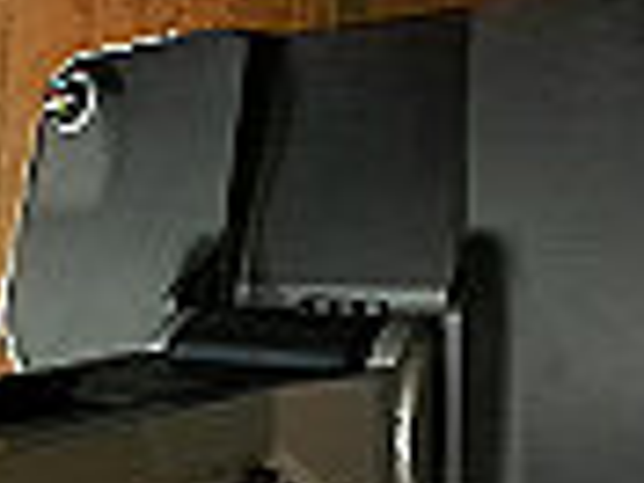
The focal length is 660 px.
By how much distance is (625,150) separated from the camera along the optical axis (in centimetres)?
39.0

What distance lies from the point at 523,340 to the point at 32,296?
418 millimetres

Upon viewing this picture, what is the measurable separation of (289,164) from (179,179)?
0.289ft

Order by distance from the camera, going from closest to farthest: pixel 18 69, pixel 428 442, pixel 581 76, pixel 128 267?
pixel 428 442 → pixel 581 76 → pixel 128 267 → pixel 18 69

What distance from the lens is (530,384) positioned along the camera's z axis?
38.5 centimetres

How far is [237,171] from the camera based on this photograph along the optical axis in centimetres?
52.5

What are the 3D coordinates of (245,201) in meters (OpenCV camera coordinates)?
(-0.059, -0.032, 0.526)

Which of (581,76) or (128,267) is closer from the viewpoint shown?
(581,76)

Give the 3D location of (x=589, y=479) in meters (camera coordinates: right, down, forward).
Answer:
(0.150, 0.134, 0.364)

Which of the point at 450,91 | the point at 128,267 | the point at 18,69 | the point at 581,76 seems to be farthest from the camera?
the point at 18,69

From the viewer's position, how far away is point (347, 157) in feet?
1.68

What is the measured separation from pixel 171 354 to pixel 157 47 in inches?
12.56

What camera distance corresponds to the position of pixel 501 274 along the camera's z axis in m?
0.41

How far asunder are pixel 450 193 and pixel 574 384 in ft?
0.51

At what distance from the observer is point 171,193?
54.2 cm

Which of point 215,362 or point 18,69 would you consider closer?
point 215,362

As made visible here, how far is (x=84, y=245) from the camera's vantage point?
57.6 cm

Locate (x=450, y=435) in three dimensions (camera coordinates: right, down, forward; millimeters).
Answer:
(76, 115, 390)

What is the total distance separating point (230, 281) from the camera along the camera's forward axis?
1.676 feet

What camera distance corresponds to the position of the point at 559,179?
40.3 cm

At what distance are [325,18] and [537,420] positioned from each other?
0.60 meters

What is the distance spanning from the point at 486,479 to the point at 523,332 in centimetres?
8.7

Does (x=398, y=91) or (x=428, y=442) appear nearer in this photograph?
(x=428, y=442)
